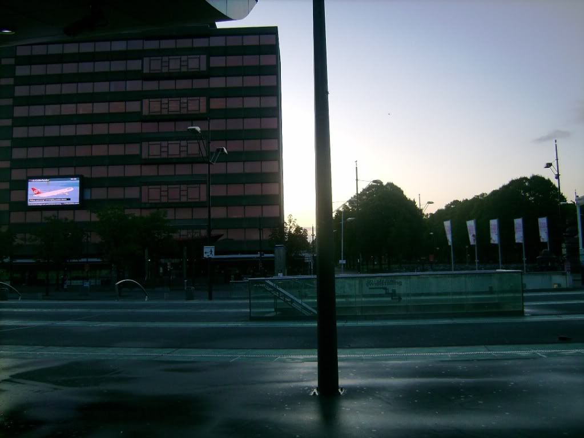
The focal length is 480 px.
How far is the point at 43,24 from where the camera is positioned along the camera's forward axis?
976 centimetres

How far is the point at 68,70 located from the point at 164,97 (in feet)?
47.6

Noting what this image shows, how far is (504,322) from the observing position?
47.0ft

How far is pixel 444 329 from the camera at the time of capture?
525 inches

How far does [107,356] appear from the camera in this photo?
34.9ft

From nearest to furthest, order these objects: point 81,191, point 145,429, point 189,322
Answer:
point 145,429 < point 189,322 < point 81,191

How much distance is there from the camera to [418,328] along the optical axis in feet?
45.1

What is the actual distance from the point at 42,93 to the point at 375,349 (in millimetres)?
71020

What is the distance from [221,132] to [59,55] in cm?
2620

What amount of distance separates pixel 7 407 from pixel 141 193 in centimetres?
6261

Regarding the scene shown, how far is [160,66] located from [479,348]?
6506cm

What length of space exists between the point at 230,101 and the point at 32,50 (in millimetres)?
29861

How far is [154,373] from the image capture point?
8328 millimetres

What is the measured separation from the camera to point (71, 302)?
30.4 m

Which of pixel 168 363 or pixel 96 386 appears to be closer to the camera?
pixel 96 386

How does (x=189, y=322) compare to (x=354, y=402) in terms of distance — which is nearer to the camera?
(x=354, y=402)

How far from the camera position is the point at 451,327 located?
13.7 m

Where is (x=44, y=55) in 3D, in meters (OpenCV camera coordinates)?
(-35.12, -23.15, 68.19)

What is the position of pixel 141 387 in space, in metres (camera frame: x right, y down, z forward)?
(-2.28, 2.55, 7.29)

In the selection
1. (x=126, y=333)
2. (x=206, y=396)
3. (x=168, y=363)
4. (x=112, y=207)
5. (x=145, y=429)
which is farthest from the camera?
(x=112, y=207)

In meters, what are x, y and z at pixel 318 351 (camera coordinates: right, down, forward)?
(0.37, 1.81, 6.56)

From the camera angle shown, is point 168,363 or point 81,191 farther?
point 81,191

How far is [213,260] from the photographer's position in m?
63.5
